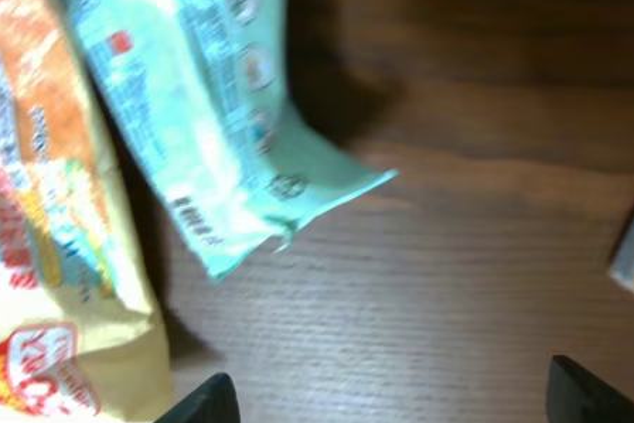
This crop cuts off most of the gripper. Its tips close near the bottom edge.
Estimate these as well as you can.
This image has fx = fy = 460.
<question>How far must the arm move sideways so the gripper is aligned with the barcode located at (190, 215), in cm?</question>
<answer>Close to 6.1 cm left.</answer>
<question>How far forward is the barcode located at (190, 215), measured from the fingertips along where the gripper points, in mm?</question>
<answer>The barcode located at (190, 215) is 64 mm ahead.</answer>
